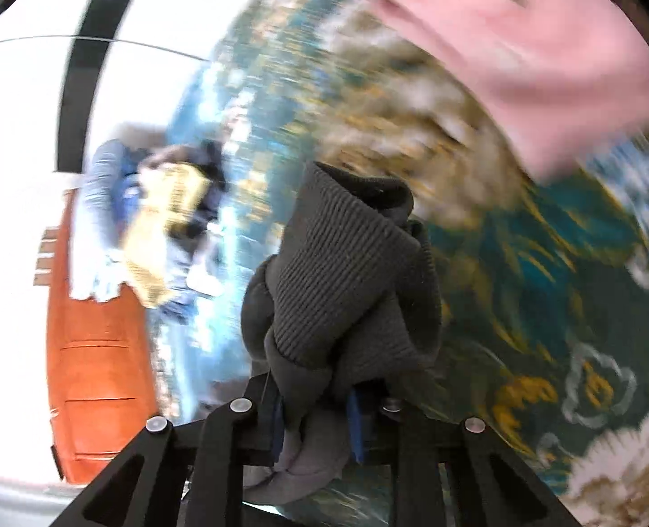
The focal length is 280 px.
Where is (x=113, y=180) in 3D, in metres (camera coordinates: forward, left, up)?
(0.933, 0.941, 0.395)

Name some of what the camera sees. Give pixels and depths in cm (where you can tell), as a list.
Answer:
- pink cloth (538, 64)
- ribbed cuff (345, 266): 6.6 cm
- patterned floral cover (560, 288)
- orange wooden cabinet (98, 355): 89.4 cm

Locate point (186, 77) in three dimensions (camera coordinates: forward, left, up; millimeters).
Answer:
(1171, 766, 1092)

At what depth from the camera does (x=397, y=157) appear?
0.223 metres

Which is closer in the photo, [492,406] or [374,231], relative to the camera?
[374,231]

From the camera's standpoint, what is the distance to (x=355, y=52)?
0.882 ft

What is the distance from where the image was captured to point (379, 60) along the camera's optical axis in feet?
0.789

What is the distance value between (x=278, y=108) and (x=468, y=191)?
334 millimetres

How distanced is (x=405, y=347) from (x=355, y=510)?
0.275m

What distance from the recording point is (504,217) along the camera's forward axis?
15.5 cm

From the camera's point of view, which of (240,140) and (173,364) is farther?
(173,364)

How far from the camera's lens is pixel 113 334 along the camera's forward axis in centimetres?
99.5

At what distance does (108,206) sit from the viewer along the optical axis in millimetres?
873

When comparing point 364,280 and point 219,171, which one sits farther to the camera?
point 219,171

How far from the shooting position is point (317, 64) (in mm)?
322

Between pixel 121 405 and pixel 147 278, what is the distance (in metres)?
0.862

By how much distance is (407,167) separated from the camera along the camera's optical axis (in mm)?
216

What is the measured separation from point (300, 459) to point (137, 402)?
4.271 feet
